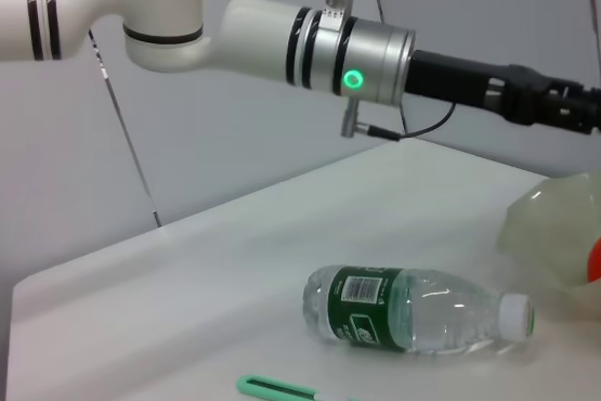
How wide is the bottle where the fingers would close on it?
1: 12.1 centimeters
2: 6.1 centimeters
2
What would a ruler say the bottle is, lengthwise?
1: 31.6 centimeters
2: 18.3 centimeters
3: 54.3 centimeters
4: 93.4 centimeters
2
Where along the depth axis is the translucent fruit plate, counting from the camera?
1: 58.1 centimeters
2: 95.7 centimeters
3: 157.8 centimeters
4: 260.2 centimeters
1
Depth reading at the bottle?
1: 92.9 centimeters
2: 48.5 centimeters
2
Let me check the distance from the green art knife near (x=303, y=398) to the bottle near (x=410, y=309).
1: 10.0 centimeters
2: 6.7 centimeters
1
